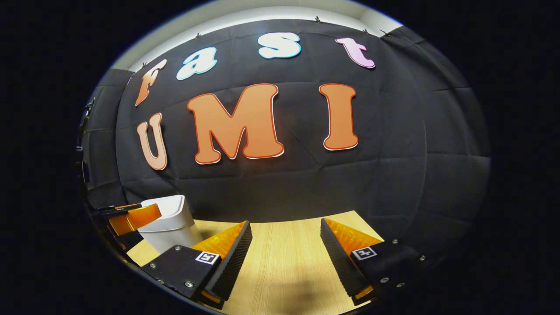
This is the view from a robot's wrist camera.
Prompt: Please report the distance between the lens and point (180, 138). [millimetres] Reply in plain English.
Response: It's roughly 477 mm from the lens.

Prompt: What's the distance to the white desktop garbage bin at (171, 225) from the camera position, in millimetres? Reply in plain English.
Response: About 243 mm from the camera.

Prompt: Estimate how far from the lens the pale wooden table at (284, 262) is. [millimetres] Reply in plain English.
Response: That's 370 mm.

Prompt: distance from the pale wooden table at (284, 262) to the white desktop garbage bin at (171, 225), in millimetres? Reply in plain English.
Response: Around 384 mm.

